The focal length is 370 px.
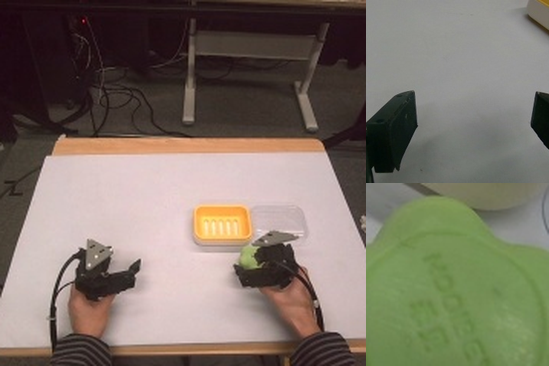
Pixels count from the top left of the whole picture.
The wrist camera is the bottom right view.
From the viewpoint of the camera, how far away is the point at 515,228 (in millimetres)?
128

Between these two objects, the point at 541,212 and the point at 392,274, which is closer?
the point at 392,274

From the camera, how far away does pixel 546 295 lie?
0.266ft

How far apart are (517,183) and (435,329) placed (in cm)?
5.2

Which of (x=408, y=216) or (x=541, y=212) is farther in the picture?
(x=541, y=212)

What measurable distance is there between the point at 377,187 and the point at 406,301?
0.210ft

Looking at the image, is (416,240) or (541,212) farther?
(541,212)

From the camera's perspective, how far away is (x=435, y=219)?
84mm

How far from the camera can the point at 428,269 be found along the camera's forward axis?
77 mm

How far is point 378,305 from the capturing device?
0.072 m

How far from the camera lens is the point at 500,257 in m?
0.083

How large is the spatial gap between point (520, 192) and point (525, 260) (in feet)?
0.112

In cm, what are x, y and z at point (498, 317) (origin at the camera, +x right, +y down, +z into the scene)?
(0.8, 0.8, 7.6)

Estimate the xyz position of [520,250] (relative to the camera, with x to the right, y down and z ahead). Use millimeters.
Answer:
(14, -5, 87)

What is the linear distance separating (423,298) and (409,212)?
0.023 meters

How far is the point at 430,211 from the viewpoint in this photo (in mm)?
86

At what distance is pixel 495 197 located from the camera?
11.1 centimetres
